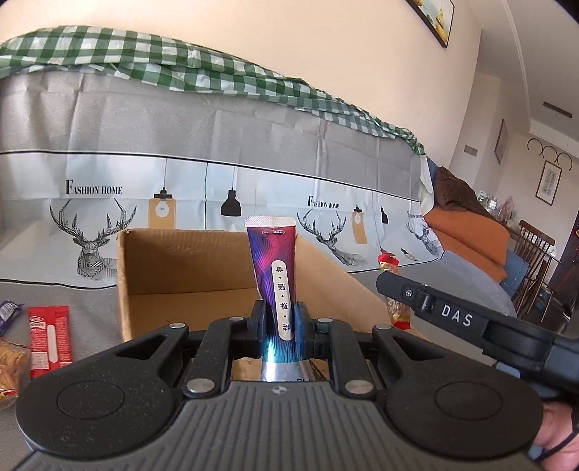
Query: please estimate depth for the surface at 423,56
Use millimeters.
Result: About 1050 mm
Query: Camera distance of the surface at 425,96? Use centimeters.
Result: About 118.9 cm
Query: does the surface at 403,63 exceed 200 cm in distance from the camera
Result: No
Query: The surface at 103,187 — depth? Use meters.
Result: About 0.449 m
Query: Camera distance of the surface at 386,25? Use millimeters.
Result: About 840 mm
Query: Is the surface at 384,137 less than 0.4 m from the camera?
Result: No
